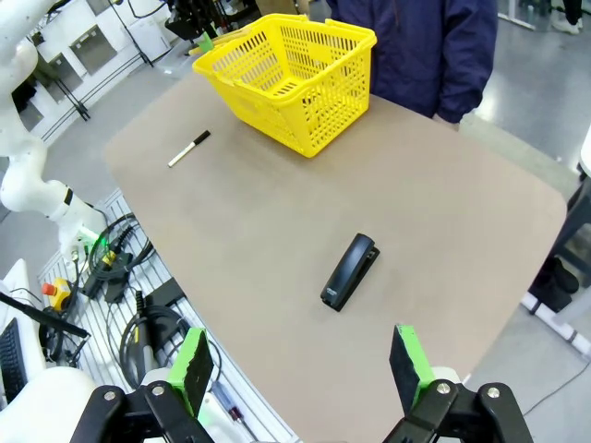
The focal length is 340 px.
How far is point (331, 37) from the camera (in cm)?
63.0
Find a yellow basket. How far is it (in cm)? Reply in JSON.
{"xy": [305, 54], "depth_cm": 73.4}
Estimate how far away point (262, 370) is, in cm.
48.3
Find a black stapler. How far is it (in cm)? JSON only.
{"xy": [362, 253], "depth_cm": 48.3}
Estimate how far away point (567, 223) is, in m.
1.050
